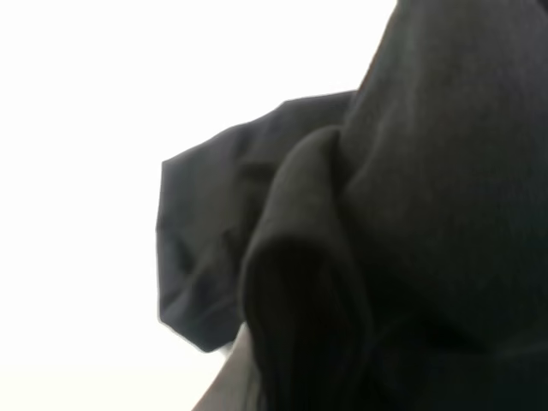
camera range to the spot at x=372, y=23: 33 centimetres
